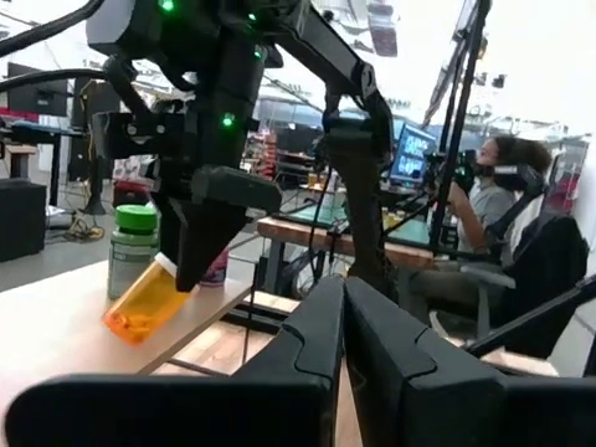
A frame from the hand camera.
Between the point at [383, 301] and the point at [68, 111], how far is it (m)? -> 4.564
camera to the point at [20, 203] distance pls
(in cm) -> 288.3
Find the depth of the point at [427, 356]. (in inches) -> 2.5
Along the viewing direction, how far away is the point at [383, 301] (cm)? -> 8.6
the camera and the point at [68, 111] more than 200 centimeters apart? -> Yes
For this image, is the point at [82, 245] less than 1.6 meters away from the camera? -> No
